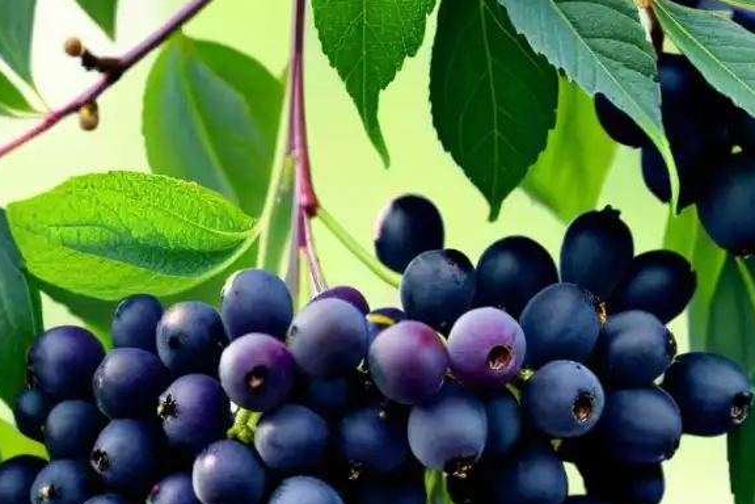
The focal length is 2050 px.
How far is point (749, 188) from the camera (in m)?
0.20
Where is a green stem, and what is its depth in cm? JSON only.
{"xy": [357, 248], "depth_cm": 21.4}
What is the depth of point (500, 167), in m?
0.21
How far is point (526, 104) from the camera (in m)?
0.21
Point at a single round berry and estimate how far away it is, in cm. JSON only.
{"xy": [709, 393], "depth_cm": 19.8}
